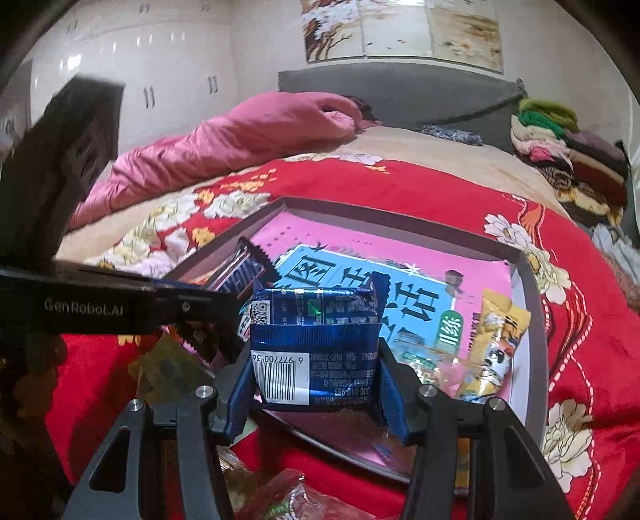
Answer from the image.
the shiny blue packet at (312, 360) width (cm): 5.2
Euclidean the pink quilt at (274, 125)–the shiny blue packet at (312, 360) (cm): 74.9
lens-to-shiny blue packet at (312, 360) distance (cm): 9.2
